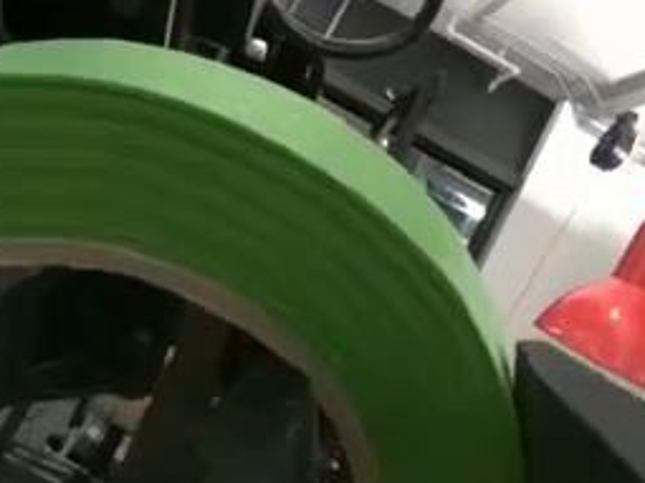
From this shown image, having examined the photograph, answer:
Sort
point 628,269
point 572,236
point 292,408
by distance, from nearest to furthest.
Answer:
1. point 292,408
2. point 628,269
3. point 572,236

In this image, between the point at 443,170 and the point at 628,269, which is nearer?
the point at 628,269

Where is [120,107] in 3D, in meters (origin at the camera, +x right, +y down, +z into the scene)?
(-0.021, -0.014, 0.085)

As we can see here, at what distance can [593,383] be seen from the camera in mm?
90

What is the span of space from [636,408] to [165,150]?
0.056m

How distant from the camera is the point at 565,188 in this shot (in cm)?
513.5

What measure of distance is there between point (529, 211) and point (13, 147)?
17.179ft

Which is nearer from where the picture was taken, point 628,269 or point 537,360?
point 537,360

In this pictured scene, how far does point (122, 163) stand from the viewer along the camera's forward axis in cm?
8.8

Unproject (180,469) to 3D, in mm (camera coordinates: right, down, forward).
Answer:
(-12, 19, 70)

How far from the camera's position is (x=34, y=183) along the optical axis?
89mm

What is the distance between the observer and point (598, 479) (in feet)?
0.250

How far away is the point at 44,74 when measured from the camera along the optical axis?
0.086 m

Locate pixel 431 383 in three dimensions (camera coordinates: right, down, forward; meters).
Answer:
(0.013, 0.016, 0.094)

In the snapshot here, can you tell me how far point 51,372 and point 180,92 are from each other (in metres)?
0.099

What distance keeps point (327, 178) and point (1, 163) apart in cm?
3.5

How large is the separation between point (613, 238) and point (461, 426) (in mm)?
5280

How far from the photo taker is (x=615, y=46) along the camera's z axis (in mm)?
4343

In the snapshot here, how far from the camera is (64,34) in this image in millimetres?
203

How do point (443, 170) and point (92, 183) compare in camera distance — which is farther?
point (443, 170)

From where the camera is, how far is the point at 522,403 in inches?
3.85

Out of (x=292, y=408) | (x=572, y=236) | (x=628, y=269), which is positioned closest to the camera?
(x=292, y=408)
